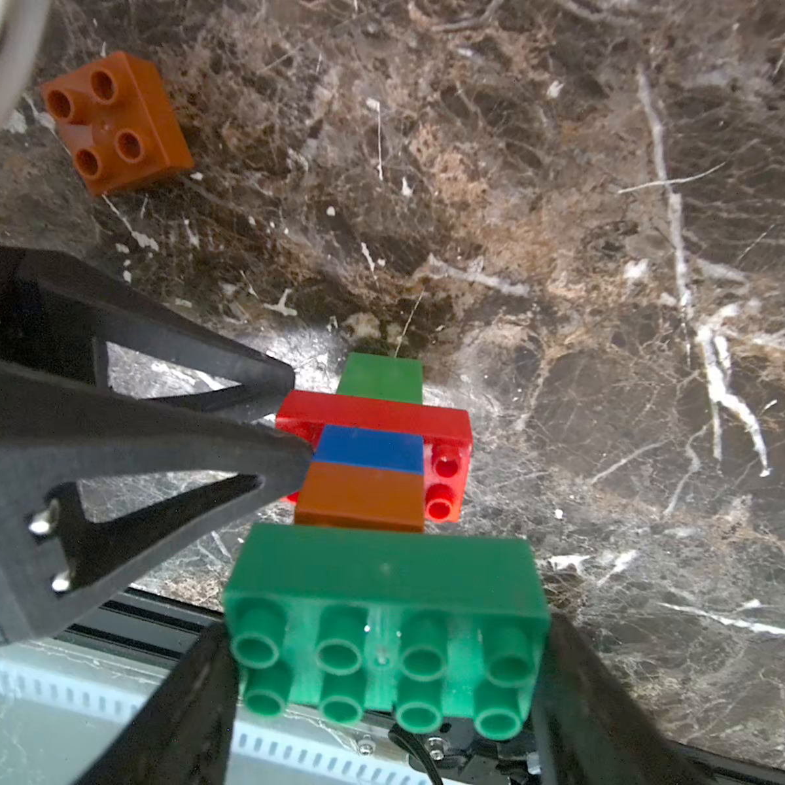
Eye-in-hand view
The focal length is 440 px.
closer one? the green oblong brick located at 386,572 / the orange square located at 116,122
green oblong brick

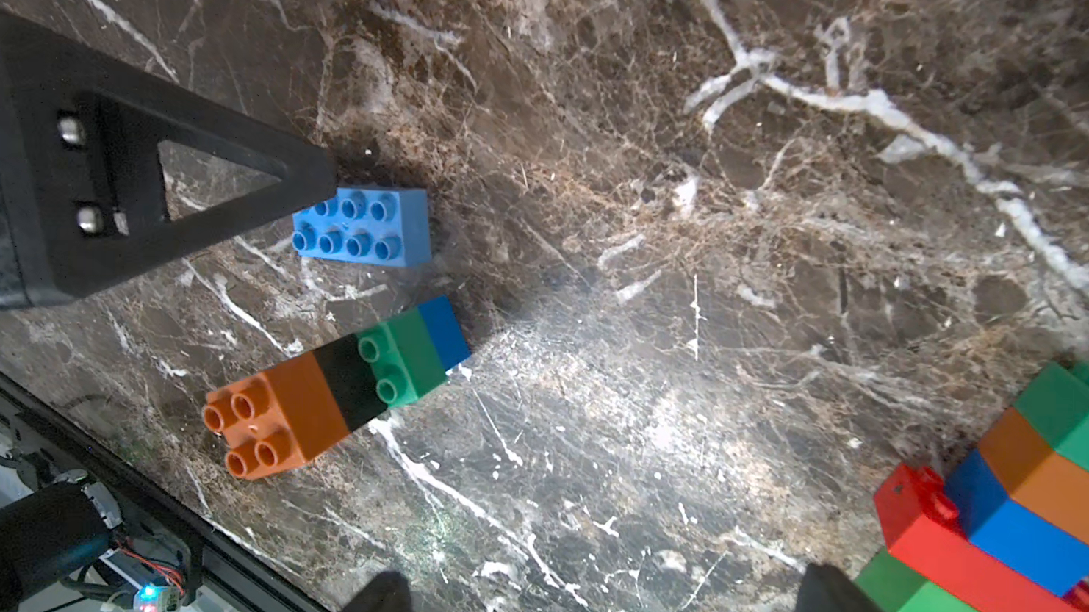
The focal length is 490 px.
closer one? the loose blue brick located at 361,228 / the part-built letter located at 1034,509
part-built letter

